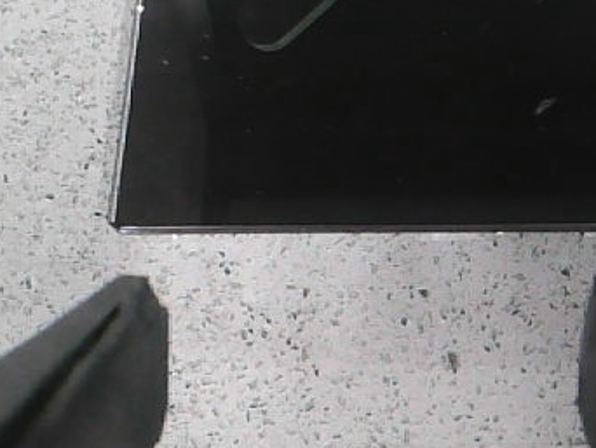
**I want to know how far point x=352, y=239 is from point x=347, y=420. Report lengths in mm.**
58 mm

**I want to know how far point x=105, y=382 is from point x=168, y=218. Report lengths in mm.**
191 mm

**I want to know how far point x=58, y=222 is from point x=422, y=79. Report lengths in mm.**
133 mm

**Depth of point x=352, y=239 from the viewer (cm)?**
28.6 cm

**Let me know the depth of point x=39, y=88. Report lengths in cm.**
31.3 cm

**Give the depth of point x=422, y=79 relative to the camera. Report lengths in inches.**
12.0 in

